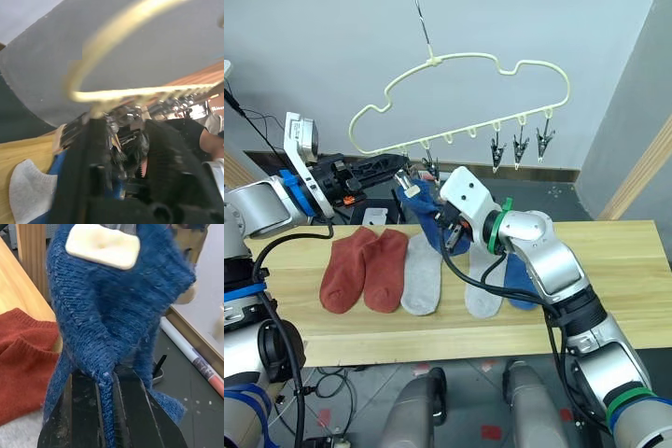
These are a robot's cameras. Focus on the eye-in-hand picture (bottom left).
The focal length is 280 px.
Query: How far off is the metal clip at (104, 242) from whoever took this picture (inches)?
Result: 3.7 in
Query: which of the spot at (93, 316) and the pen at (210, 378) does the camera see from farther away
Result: the pen at (210, 378)
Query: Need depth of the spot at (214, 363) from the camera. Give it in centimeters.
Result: 126.9 cm
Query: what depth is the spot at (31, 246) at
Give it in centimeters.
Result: 44.8 cm
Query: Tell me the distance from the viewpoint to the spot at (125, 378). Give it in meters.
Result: 0.080 m
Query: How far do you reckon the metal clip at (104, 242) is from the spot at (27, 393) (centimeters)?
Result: 22.6 cm
